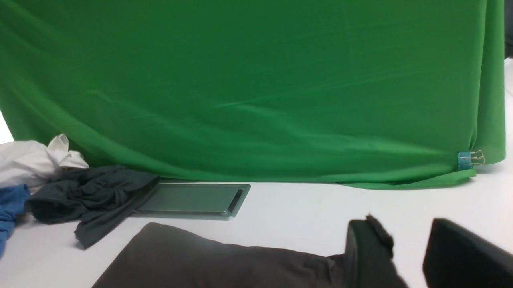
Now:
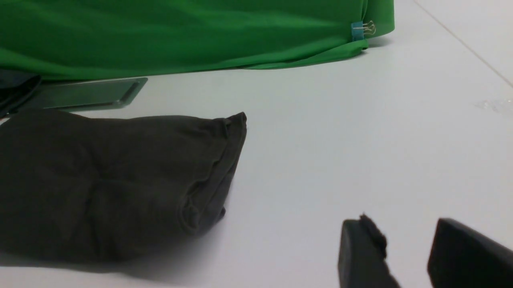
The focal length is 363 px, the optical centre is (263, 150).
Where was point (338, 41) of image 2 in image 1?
[444, 168]
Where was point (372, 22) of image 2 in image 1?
[481, 152]
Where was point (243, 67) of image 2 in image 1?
[342, 184]
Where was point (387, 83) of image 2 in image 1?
[501, 229]
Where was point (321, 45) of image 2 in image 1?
[425, 170]
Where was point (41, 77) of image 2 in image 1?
[160, 177]
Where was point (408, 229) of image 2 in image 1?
out of view
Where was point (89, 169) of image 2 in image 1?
out of view
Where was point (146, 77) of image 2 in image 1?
[249, 184]
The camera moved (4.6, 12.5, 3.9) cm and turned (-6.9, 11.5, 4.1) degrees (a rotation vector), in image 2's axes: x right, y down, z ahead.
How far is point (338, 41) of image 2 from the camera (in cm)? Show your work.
In image 1: (444, 168)
Lens distortion: small
Corrected for the turn = (444, 168) rotated by (6.9, -11.5, -4.1) degrees = (360, 115)
Disparity in y = 115 - 41 = 74 px
Pixels from centre = 115 - 150 = -35 px
Depth = (focal length * move down - pixels from centre * move ahead) / disparity = (363 * 12.5 - (-35) * 3.9) / 74 = (4537.5 - (-136.5)) / 74 = 4674 / 74 = 63.2 cm
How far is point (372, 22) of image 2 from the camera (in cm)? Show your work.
In image 1: (481, 152)
Lens distortion: small
Corrected for the turn = (481, 152) rotated by (6.9, -11.5, -4.1) degrees = (391, 98)
Disparity in y = 98 - 22 = 76 px
Pixels from centre = 98 - 150 = -52 px
Depth = (focal length * move down - pixels from centre * move ahead) / disparity = (363 * 12.5 - (-52) * 3.9) / 76 = (4537.5 - (-202.8)) / 76 = 4740.3 / 76 = 62.4 cm
